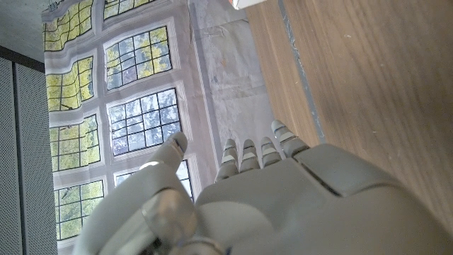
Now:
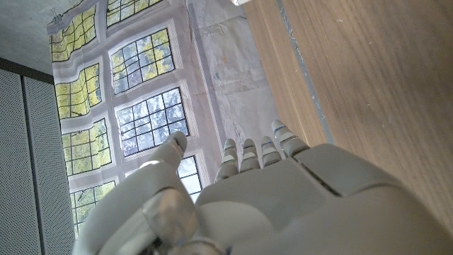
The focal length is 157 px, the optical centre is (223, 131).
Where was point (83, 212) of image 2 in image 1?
[67, 211]
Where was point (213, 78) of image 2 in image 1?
[211, 82]
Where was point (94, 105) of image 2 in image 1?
[86, 99]
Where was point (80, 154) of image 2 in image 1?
[68, 150]
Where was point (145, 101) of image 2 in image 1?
[139, 100]
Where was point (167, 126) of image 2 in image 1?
[160, 127]
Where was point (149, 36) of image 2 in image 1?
[147, 32]
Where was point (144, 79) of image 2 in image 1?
[139, 77]
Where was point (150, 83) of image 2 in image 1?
[145, 81]
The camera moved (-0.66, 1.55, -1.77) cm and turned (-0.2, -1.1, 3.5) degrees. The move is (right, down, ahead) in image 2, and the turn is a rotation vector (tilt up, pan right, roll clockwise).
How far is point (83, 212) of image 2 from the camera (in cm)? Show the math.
In image 1: (67, 211)
Lens distortion: small, but non-square pixels can throw off triangulation
Depth by eye ≈ 61.8 cm
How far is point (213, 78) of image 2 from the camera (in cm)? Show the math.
In image 1: (211, 82)
Lens distortion: small
With the camera's turn undone = (211, 82) rotated by (0.2, 1.1, -3.5) degrees = (211, 82)
Parallax in y = 82 − 78 = 4 px, too small to triangulate
Depth by eye ≈ 55.3 cm
